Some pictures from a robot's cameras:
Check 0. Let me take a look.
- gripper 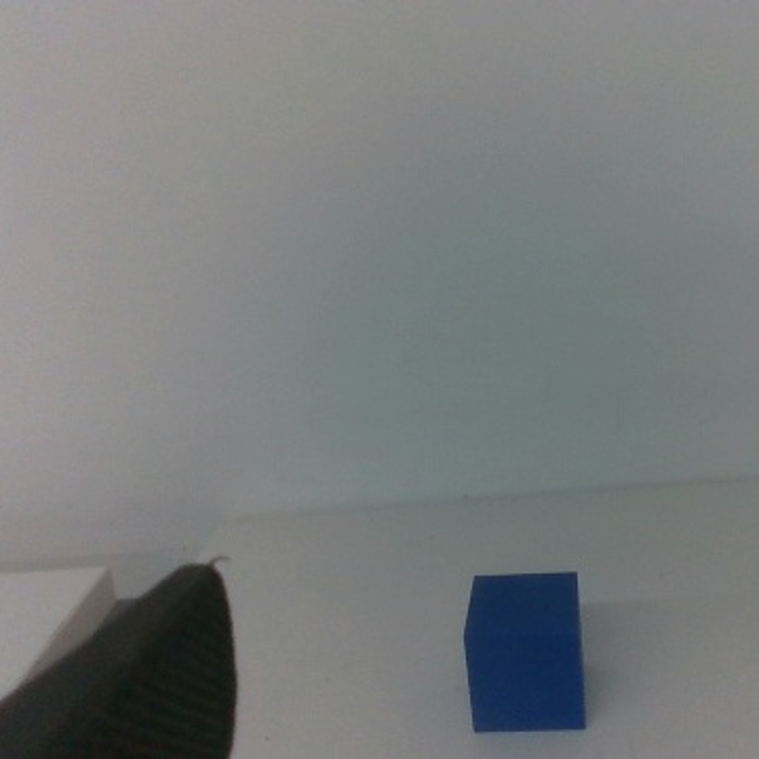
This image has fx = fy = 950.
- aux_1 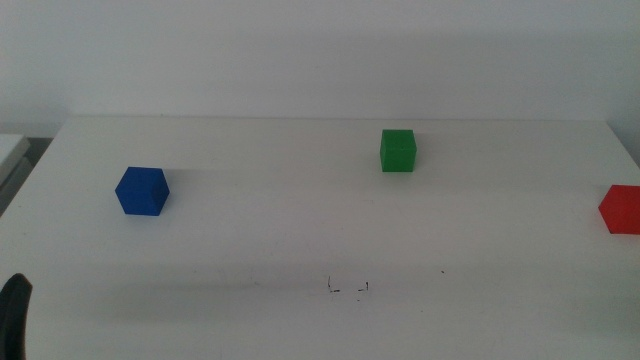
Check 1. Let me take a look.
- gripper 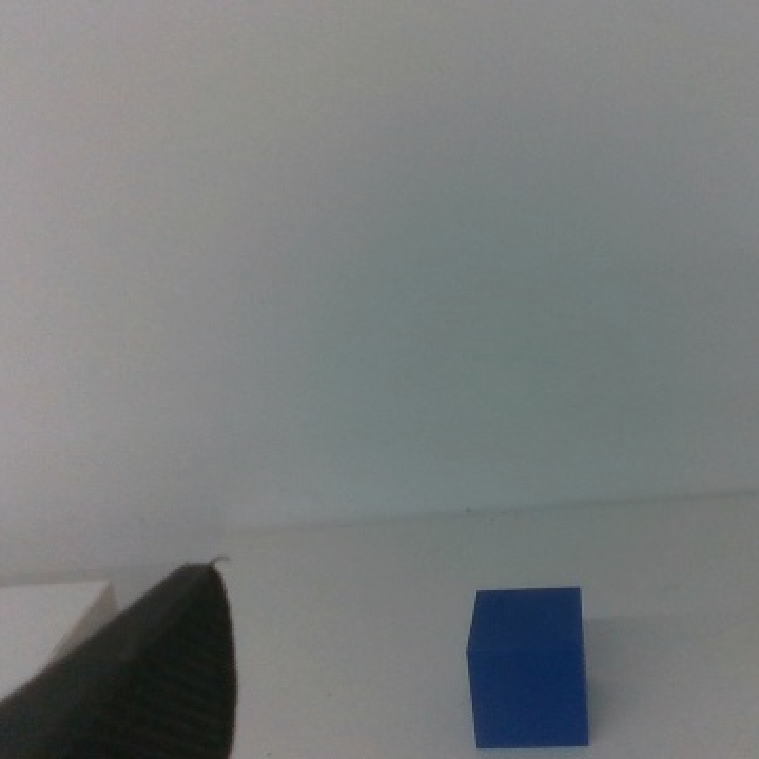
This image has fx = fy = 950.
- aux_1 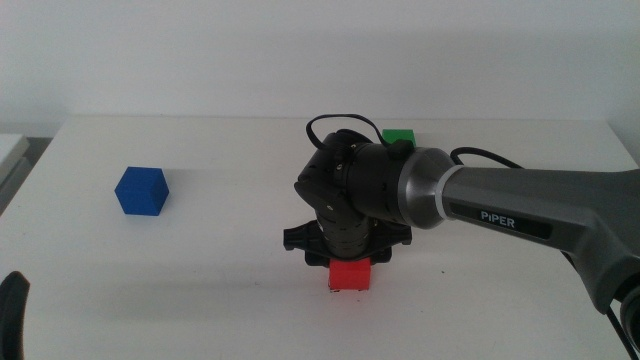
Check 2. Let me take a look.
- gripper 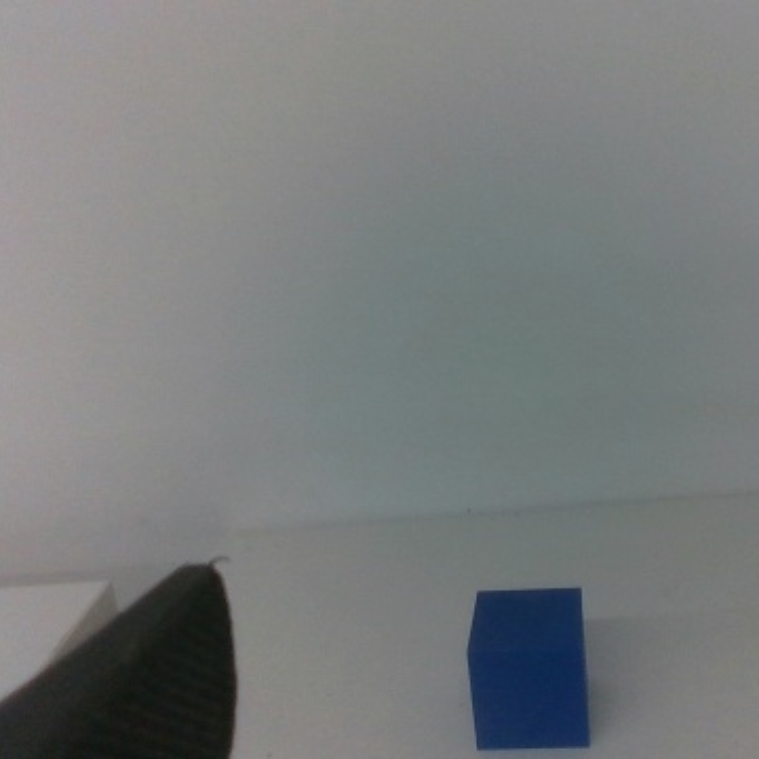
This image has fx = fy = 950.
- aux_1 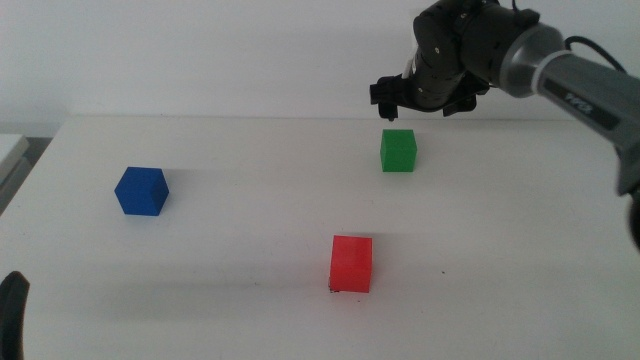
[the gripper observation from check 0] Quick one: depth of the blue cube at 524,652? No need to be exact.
16 inches
